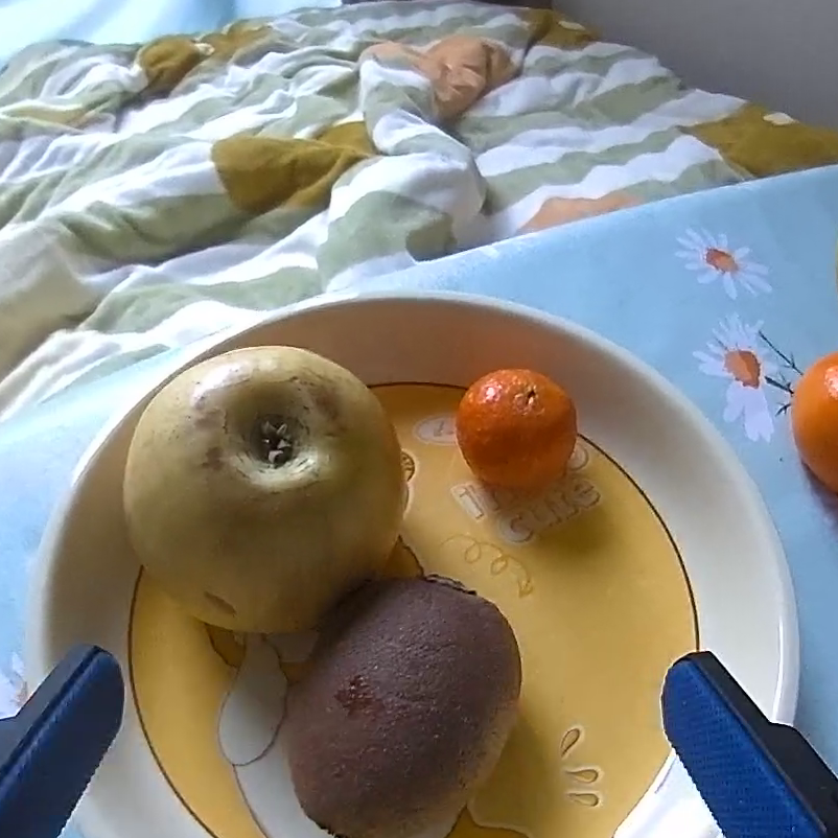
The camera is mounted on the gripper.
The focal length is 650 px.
1. Which direction, left or right, is a sideways-moving arm going if it passes over the yellow apple before the brown kiwi?
[A] left
[B] right
[B]
2. Is the list [the yellow apple, the small mandarin at 515,426] already sorted by image x from largest to smallest, with x growing rightward?
[A] no
[B] yes
[A]
